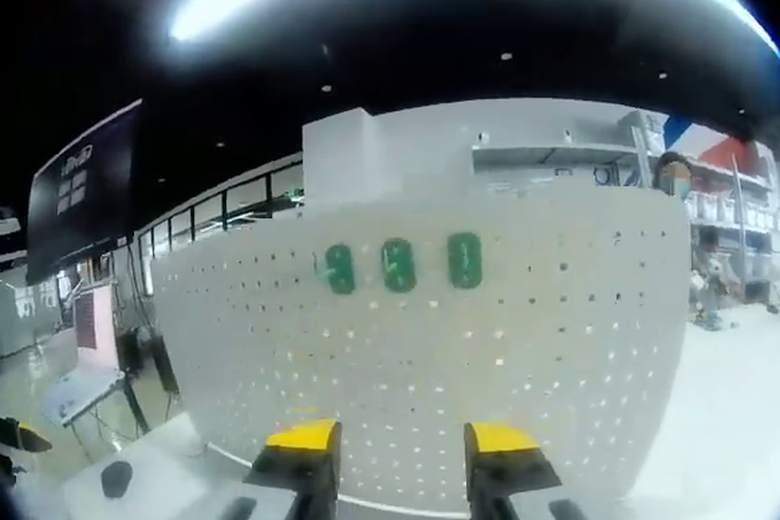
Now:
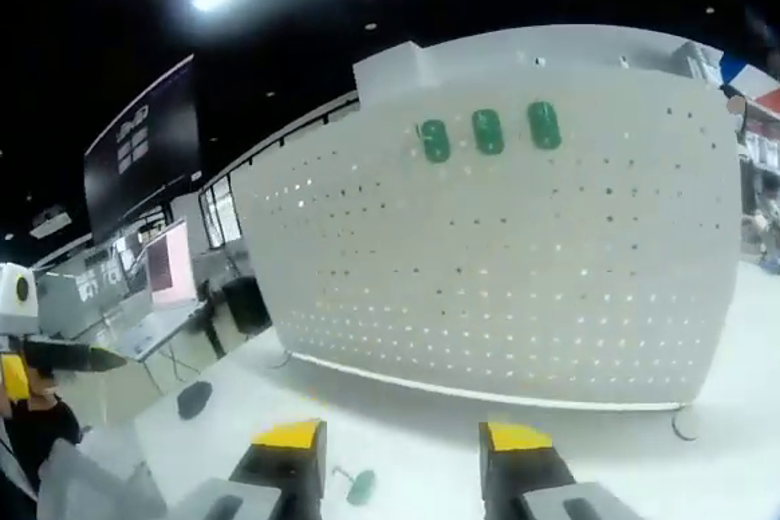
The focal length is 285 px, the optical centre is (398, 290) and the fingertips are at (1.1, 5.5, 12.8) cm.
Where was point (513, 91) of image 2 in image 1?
[433, 219]
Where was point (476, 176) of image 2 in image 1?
[384, 312]
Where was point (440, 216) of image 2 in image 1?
[344, 350]
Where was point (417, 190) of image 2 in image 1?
[323, 320]
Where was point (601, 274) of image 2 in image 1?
[533, 391]
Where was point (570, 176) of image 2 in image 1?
[489, 316]
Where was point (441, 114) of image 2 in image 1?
[349, 240]
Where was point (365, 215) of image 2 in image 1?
[271, 335]
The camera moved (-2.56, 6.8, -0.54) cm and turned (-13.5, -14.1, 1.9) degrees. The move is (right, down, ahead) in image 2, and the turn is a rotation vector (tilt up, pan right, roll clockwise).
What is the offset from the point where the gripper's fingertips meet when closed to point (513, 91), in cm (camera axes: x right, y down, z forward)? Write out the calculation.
Match in image 1: (433, 219)
Lens distortion: too large to triangulate
Estimated depth: about 18.7 cm
Right of the camera: about 10.0 cm
Down from the camera: about -17.2 cm
From the fingertips = (right, down, depth) - fingertips = (10.0, -17.2, 18.7) - (1.1, 5.5, 12.8) = (8.9, -22.7, 5.9) cm
Is that point where the fingertips would close? no
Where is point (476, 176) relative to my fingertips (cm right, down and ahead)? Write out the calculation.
Match in image 1: (384, 312)
Lens distortion: too large to triangulate
Estimated depth: about 23.9 cm
Right of the camera: about 7.1 cm
Down from the camera: about -10.5 cm
From the fingertips = (right, down, depth) - fingertips = (7.1, -10.5, 23.9) - (1.1, 5.5, 12.8) = (6.0, -16.0, 11.1) cm
Is that point where the fingertips would close? no
